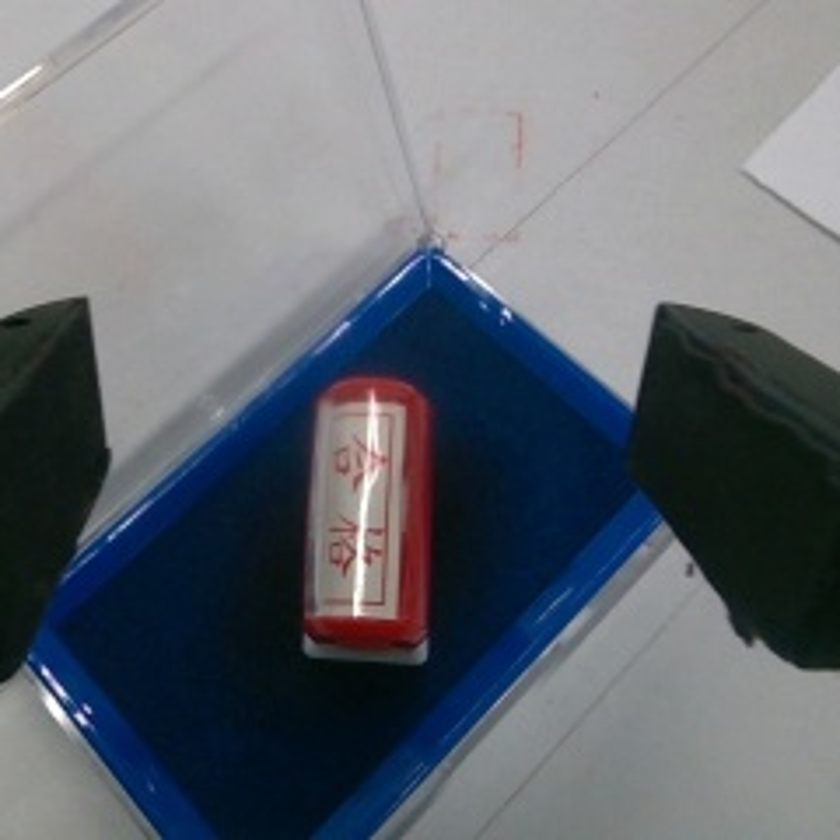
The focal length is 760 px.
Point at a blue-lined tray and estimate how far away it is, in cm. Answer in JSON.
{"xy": [260, 743], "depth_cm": 15.2}
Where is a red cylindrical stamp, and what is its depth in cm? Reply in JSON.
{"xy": [372, 603], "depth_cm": 13.1}
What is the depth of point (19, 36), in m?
0.236
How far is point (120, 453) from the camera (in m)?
0.190
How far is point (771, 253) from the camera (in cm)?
19.6
